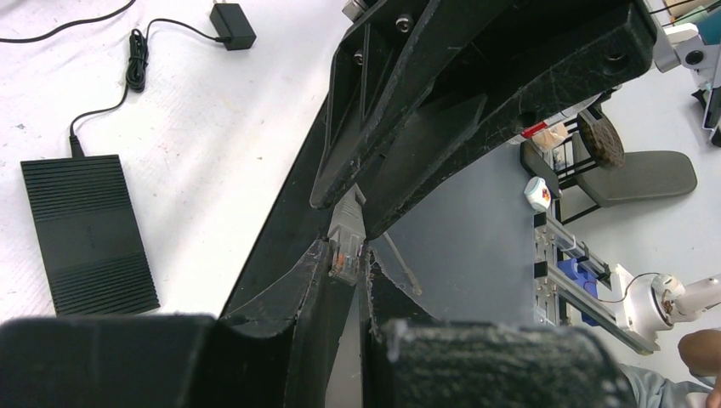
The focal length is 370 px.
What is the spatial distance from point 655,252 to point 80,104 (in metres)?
2.607

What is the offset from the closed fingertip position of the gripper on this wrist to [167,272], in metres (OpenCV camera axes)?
(-0.170, 0.042, 0.186)

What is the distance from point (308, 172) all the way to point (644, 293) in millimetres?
784

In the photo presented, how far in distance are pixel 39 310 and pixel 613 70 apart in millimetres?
382

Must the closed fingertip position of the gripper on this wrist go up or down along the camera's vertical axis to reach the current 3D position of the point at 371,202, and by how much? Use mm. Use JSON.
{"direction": "up", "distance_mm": 19}

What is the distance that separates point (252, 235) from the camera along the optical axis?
39.7 cm

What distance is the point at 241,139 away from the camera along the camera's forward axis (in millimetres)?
427

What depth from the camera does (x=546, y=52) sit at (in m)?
0.127

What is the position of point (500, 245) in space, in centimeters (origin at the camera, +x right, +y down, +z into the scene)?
(25.9, 6.7, 66.9)

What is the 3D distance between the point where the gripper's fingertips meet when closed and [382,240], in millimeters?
354

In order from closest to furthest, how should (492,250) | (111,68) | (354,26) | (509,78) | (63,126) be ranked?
1. (509,78)
2. (354,26)
3. (63,126)
4. (111,68)
5. (492,250)

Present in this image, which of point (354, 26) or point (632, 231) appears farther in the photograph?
point (632, 231)

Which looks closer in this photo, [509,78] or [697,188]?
[509,78]

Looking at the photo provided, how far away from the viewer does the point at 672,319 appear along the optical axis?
77.4 cm

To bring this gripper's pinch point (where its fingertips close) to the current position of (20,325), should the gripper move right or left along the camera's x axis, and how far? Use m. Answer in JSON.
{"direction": "left", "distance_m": 0.027}

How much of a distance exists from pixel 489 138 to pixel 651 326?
91.0 centimetres

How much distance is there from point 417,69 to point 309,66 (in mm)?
446

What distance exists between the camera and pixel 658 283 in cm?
78.1

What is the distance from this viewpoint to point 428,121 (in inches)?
6.13

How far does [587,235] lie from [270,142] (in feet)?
8.222

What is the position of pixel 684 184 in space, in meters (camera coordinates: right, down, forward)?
(1.850, -0.134, 2.059)

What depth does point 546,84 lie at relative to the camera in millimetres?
127

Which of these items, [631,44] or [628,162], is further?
[628,162]

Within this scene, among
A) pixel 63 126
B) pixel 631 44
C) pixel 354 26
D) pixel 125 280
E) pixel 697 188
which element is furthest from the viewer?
pixel 697 188

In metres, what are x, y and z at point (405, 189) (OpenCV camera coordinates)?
(0.019, -0.008, 0.147)

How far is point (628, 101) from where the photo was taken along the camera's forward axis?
8.389 feet

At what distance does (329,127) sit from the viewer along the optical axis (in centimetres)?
16.2
